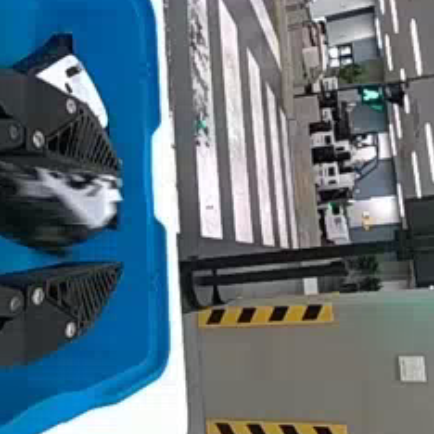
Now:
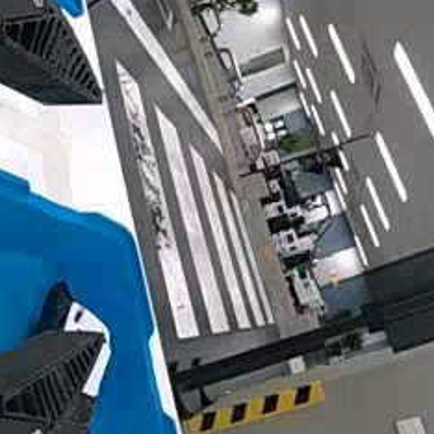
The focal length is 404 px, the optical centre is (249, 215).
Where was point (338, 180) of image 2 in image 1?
[395, 122]
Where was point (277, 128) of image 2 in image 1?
[342, 56]
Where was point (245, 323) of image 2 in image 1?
[269, 241]
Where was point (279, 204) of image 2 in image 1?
[327, 135]
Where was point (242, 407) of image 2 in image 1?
[250, 310]
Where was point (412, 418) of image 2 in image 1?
[416, 356]
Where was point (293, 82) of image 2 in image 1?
[372, 6]
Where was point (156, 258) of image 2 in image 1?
[193, 152]
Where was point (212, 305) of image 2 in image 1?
[240, 215]
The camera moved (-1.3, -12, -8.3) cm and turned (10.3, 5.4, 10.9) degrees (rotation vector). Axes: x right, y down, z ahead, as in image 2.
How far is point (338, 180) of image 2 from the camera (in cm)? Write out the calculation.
Match in image 1: (395, 122)
Lens distortion: small
Corrected for the turn = (395, 122) rotated by (-10.3, -5.4, -10.9) degrees = (338, 177)
Parallax in y = 177 - 180 = -3 px, too small to triangulate
Depth ~ 860.5 cm
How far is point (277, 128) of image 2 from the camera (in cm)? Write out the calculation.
Match in image 1: (342, 56)
Lens distortion: small
Corrected for the turn = (342, 56) rotated by (-10.3, -5.4, -10.9) degrees = (276, 126)
Parallax in y = 126 - 128 = -2 px, too small to triangulate
Depth ~ 798.5 cm
